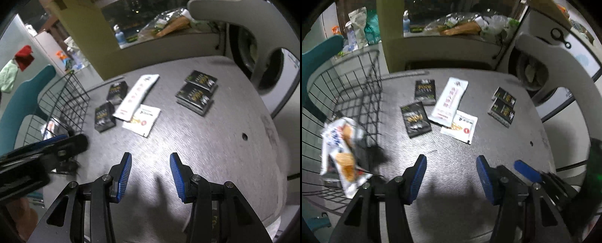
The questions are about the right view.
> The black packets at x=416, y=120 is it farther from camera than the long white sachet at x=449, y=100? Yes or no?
no
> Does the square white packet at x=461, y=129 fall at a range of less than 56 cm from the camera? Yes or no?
yes
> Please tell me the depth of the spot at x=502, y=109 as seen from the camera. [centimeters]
~25.0 cm
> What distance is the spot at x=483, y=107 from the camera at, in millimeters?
~270 mm
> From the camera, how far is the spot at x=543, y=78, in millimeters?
~495 mm
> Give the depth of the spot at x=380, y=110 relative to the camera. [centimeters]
~22.6 cm
